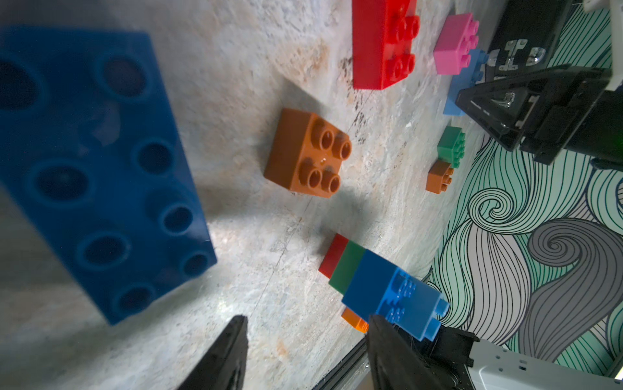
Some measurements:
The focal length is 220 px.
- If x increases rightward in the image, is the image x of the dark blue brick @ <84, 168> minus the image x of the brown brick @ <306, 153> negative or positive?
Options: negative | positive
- negative
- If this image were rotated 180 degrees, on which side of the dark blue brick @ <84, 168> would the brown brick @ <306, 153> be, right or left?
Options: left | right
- left
